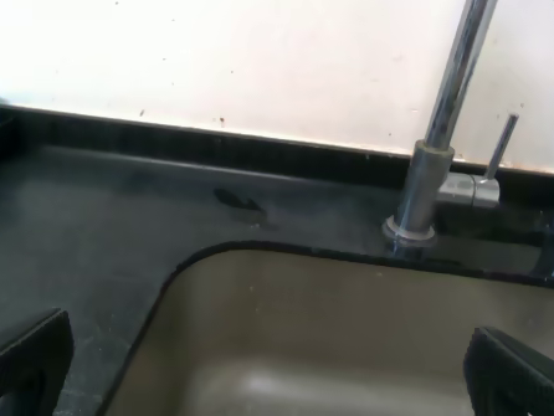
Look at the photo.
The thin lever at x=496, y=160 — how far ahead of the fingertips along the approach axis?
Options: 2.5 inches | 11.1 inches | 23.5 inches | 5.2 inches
11.1 inches
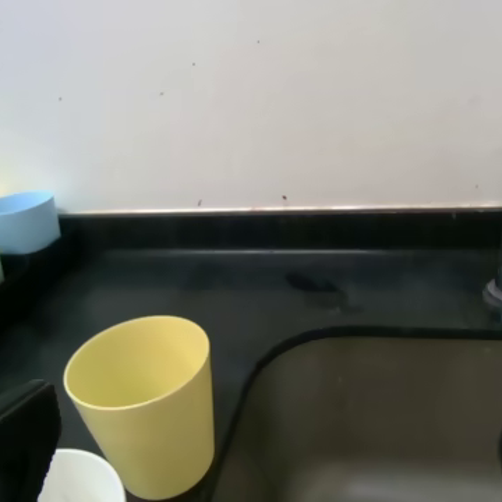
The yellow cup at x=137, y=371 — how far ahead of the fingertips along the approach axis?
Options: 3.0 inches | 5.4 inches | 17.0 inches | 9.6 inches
5.4 inches
